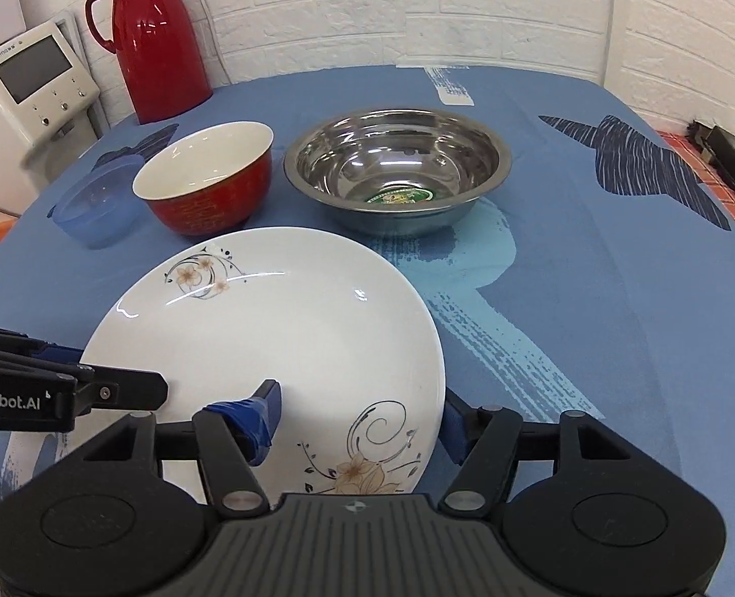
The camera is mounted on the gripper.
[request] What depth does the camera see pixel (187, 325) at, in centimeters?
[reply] ~18 cm
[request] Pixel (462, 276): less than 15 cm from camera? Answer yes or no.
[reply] no
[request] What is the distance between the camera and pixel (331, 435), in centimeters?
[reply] ~14 cm
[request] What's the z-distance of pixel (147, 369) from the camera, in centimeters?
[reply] ~16 cm
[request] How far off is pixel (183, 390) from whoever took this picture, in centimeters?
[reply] ~16 cm
